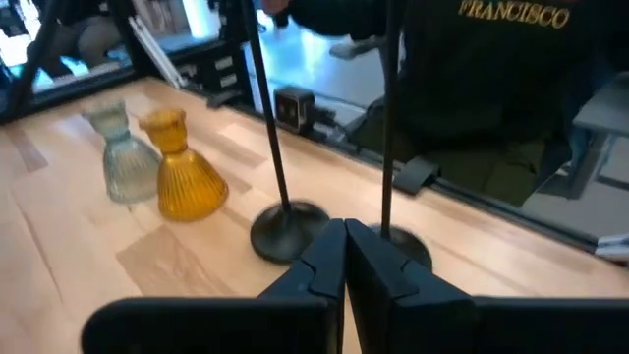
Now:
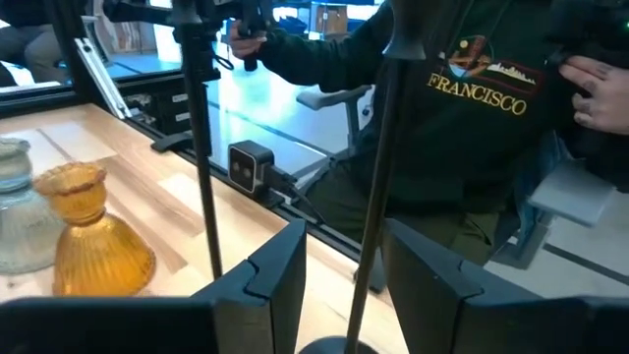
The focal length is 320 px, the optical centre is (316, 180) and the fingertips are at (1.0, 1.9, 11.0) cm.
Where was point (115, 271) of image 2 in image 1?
[201, 192]
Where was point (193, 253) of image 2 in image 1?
[254, 179]
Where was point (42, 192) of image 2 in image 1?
[146, 128]
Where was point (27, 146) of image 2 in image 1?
[123, 105]
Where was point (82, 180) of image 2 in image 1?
[169, 119]
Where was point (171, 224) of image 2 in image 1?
[234, 161]
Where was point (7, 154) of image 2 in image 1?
[114, 110]
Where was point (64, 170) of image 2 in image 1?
[156, 113]
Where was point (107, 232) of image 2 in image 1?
[191, 162]
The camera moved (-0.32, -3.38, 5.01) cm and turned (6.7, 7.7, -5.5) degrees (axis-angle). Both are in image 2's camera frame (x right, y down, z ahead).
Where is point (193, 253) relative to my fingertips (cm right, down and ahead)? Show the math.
Match in image 1: (254, 179)
Lens distortion: small
Without the rotation = (254, 179) rotated by (-6.7, -7.7, 5.5) degrees = (206, 209)
Shift in y = 209 - 253 = -44 px
Pixels from centre = 209 - 180 = 29 px
Depth = (focal length × move down - pixels from centre × move ahead) / shift = (320 × (-3.38) - 29 × 5.01) / (-44) = (-1081.6 - 145.29) / (-44) = -1226.89 / (-44) = 27.9 cm
Right of the camera ≈ -10.9 cm
Down from the camera ≈ 6.3 cm
Offset = (right, down, depth) - fingertips = (-10.9, 6.3, 27.9) - (1.0, 1.9, 11.0) = (-11.9, 4.4, 16.9) cm
Between the fingers? no
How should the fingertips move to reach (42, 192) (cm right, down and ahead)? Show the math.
Match in image 1: (146, 128)
Lens distortion: small
Without the rotation = (146, 128) rotated by (-6.7, -7.7, 5.5) degrees = (94, 144)
Shift in x = 94 - 42 = 52 px
Pixels from centre = 94 - 316 = -222 px
Depth = (focal length × move right - pixels from centre × move ahead) / shift = (320 × (-0.32) - (-222) × 5.01) / 52 = (-102.4 - (-1112.22)) / 52 = 1009.82 / 52 = 19.4 cm
Right of the camera ≈ -16.9 cm
Down from the camera ≈ 0.7 cm
Offset = (right, down, depth) - fingertips = (-16.9, 0.7, 19.4) - (1.0, 1.9, 11.0) = (-17.9, -1.2, 8.4) cm
Between the fingers? no
